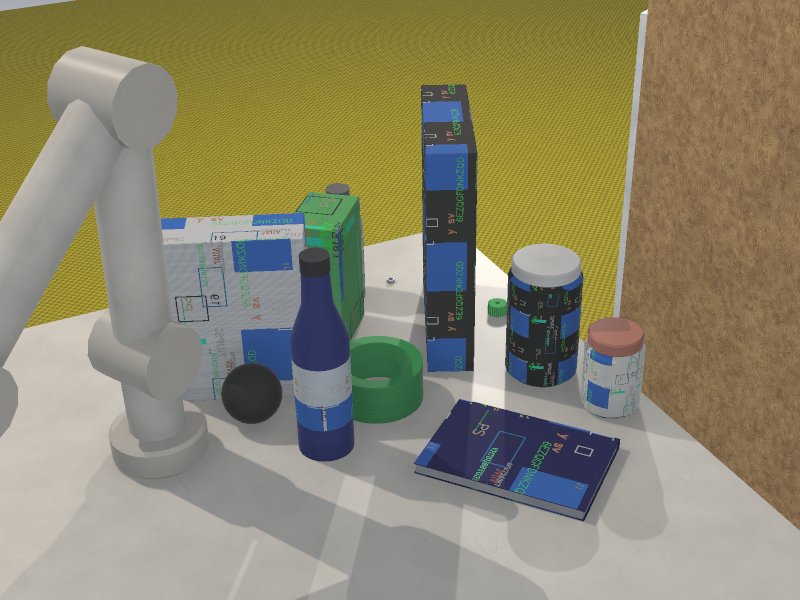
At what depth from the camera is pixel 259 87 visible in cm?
432.7

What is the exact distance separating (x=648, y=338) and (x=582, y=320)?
1.015m

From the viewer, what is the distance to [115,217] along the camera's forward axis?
3.437 feet

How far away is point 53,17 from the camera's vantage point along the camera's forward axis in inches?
202.66

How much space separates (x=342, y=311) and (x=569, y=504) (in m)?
0.377

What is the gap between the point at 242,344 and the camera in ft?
4.130

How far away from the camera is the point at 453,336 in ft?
4.296

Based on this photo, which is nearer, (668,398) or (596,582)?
(596,582)

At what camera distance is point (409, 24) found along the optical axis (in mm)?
4956

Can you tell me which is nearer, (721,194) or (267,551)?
(267,551)

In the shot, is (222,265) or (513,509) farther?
(222,265)

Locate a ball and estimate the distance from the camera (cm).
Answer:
[251, 393], 121.5 cm

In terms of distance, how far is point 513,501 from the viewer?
1138 millimetres

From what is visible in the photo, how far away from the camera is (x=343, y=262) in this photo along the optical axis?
132.4 centimetres

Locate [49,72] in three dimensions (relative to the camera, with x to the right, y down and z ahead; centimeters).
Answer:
(-138.9, -90.2, 451.8)

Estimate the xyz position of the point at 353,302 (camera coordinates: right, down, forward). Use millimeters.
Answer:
(-57, 3, 1388)

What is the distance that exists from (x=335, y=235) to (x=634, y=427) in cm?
39.3

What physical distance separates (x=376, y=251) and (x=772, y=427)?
0.613 meters

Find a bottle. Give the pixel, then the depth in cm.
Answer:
(321, 365), 113.5 cm
